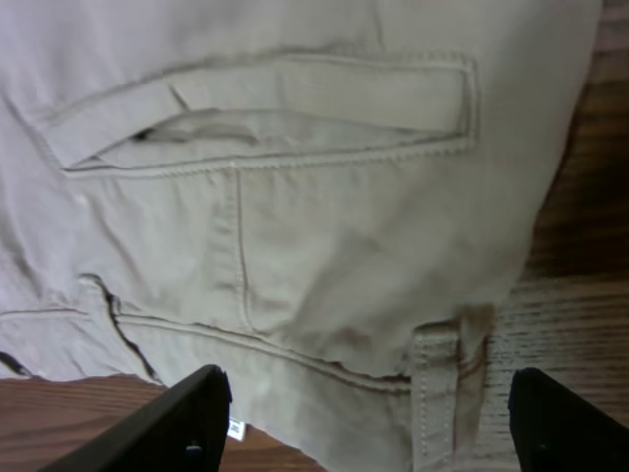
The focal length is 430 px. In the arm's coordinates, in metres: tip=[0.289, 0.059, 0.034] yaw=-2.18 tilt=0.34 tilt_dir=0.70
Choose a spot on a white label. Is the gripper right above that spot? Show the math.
White label: pixel (239, 428)
Going straight down, the gripper lands at: (407, 312)
Offset right in the picture ≈ -0.073 m
Offset up in the picture ≈ -0.074 m
Picture right, in the arm's axes = (cos(yaw), sin(yaw)) = (cos(-2.18), sin(-2.18)) = (-0.572, -0.820)
Picture up, in the arm's axes = (-sin(yaw), cos(yaw)) = (0.820, -0.572)
Move = offset right · picture right + offset up · picture up = -0.073 · (-0.572, -0.820) + (-0.074) · (0.820, -0.572) = (-0.019, 0.102) m
New position = tip + move = (0.289, 0.059) + (-0.019, 0.102) = (0.270, 0.161) m
Distance to move = √((-0.019)² + 0.102²) = 0.104 m
Lined up (within 0.02 m)? 0.104 ≥ 0.02, so no
